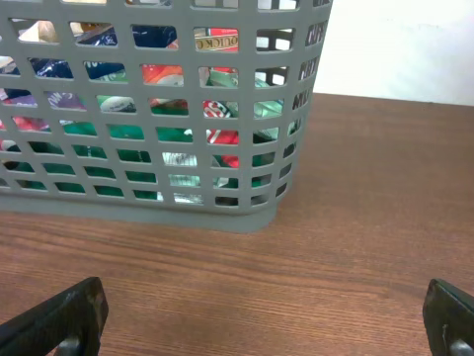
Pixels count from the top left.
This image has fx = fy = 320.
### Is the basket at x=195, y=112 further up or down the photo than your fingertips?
up

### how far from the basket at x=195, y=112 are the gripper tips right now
15.1 cm

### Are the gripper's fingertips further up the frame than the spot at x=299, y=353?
yes

